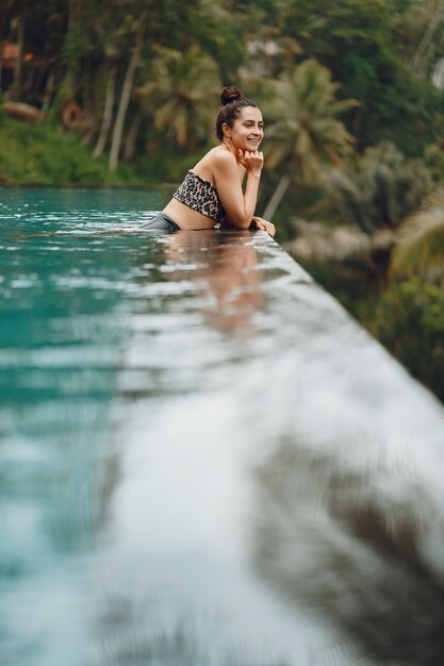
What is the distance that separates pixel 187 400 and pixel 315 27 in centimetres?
3850

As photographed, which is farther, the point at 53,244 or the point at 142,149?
the point at 142,149

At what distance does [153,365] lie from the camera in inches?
55.7

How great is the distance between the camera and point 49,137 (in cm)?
2667

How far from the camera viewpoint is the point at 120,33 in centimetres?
2609

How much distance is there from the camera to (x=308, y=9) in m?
37.2

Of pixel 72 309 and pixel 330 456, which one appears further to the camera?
pixel 72 309

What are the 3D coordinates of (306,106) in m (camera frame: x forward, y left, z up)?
(31.16, -3.01, 8.08)

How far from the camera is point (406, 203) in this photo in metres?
25.1

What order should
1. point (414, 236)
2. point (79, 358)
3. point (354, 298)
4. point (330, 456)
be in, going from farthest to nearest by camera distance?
1. point (354, 298)
2. point (414, 236)
3. point (79, 358)
4. point (330, 456)

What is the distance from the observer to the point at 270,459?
103cm

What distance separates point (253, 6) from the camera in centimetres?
3712

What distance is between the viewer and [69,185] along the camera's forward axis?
35.4 ft

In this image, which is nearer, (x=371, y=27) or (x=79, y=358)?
(x=79, y=358)

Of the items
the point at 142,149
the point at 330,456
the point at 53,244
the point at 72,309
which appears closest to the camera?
the point at 330,456

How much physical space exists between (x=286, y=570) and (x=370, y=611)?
86 mm

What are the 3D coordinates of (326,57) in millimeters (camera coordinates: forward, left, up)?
(39469, -4723, 12459)

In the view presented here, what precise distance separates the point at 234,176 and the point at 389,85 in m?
37.3

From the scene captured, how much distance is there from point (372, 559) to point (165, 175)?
96.9 feet

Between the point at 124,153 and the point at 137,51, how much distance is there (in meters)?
3.86

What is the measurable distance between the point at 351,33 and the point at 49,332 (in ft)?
127

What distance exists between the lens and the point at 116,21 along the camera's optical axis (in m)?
26.7

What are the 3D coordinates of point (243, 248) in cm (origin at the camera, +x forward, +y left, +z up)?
(313, -8, 30)
